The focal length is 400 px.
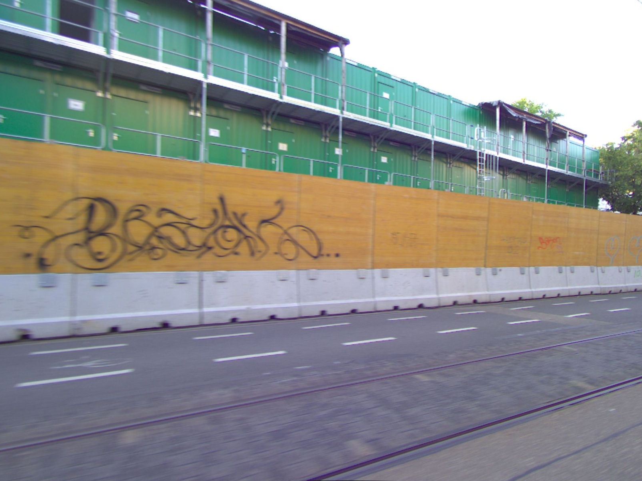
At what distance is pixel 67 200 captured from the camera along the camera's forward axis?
22.3 feet

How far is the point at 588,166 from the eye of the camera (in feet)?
84.6

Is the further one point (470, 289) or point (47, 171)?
point (470, 289)

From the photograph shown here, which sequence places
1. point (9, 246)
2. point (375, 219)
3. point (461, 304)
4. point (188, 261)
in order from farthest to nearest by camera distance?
1. point (461, 304)
2. point (375, 219)
3. point (188, 261)
4. point (9, 246)

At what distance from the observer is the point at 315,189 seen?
29.0 ft

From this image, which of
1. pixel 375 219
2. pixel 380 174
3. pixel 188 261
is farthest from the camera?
pixel 380 174

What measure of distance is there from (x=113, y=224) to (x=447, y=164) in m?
16.2

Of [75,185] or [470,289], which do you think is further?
[470,289]

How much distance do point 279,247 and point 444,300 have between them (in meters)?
4.87

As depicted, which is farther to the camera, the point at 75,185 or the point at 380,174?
the point at 380,174

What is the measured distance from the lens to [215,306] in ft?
25.8

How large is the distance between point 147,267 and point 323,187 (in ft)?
12.8

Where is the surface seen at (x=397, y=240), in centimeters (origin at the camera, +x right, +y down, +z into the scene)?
(195, 0, 994)

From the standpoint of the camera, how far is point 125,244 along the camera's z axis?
7.21 metres

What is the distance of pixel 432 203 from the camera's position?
34.0 ft

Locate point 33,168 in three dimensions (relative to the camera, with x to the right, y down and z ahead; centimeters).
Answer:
(-452, -109, 658)

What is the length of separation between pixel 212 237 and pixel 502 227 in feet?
28.1

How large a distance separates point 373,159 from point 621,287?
437 inches

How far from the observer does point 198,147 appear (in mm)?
12144

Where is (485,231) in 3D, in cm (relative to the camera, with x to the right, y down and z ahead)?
(488, -25, 1140)

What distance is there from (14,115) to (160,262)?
21.7 feet

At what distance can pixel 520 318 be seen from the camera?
8193 mm

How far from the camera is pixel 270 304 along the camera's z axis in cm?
831
